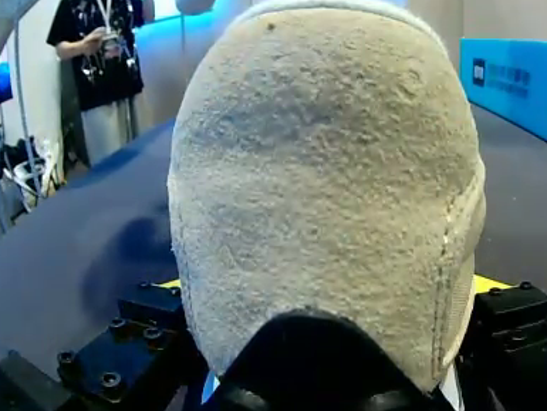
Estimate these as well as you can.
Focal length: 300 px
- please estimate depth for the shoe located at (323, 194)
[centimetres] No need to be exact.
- Approximately 5cm
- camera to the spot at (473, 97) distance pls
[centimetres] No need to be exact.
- Approximately 48cm
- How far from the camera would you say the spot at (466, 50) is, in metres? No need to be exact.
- Approximately 0.47m
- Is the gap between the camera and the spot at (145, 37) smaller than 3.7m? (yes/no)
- Yes
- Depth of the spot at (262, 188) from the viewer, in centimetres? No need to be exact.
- Approximately 6cm
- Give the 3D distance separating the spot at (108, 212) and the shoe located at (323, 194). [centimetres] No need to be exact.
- Approximately 26cm
